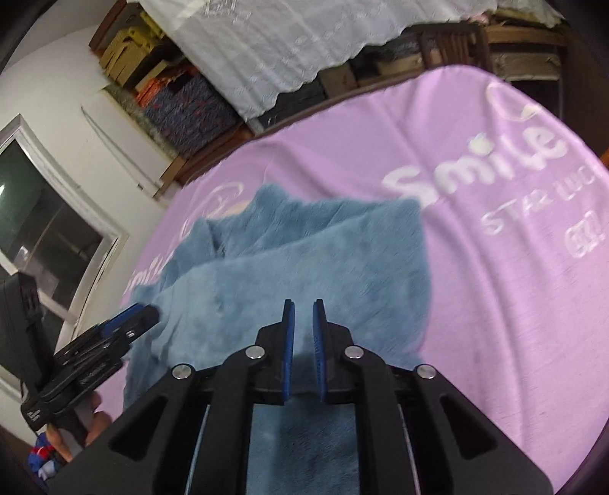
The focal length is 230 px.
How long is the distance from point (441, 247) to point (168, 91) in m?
1.59

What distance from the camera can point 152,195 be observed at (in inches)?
48.57

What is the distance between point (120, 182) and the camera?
1.04 meters

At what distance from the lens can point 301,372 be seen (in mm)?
126

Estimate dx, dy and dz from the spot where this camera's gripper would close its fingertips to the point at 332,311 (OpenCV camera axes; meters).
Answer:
(0.018, 0.002, 0.016)

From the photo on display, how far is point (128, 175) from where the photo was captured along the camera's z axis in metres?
1.09

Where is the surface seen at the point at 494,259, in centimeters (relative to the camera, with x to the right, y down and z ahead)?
(13.5, 0.6, 12.3)

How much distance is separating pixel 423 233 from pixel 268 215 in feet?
0.50

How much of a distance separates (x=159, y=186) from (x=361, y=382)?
5.102 ft

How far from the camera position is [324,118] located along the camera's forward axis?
1.341ft

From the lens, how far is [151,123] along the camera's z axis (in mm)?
1178

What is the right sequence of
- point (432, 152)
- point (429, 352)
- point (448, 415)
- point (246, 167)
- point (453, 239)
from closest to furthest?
point (448, 415) < point (429, 352) < point (453, 239) < point (432, 152) < point (246, 167)

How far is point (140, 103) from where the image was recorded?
1.06 meters

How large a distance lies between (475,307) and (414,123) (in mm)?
257

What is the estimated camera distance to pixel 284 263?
0.590 ft

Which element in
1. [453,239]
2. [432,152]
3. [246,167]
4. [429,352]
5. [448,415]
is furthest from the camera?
[246,167]

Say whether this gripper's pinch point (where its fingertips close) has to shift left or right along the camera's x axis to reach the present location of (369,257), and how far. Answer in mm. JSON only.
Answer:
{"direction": "right", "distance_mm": 44}

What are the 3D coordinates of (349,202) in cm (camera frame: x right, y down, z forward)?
(3.9, -4.0, 18.9)

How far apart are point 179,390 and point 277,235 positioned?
174 millimetres

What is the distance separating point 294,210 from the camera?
22.4cm

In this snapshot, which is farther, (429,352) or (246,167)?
(246,167)

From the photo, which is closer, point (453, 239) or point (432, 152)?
point (453, 239)

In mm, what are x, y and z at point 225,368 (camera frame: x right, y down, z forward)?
(-25, 39, 68)

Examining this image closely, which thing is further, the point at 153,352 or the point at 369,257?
the point at 153,352

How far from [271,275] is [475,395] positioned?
16.7 centimetres

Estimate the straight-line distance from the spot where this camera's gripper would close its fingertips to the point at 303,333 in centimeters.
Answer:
2.1

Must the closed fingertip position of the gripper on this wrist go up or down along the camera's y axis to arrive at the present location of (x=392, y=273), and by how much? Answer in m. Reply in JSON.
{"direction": "up", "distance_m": 0.022}
